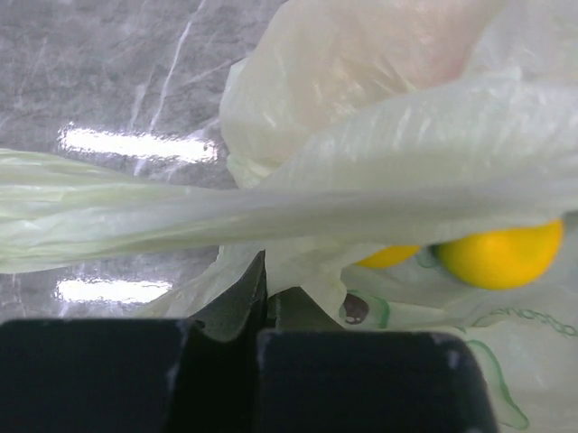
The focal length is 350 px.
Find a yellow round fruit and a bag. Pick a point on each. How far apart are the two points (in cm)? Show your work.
Yellow round fruit: pixel (500, 259), depth ≈ 21.4 cm
Bag: pixel (341, 85), depth ≈ 23.3 cm
Difference in the image plane ≈ 14.7 cm
Depth difference = 23.3 - 21.4 = 1.9 cm
Total distance = √(difference in the image plane² + depth difference²) = √(14.7² + 1.9²) = 14.8 cm
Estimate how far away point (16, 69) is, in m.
0.204
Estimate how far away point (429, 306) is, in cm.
24.8
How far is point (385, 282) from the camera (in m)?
0.242
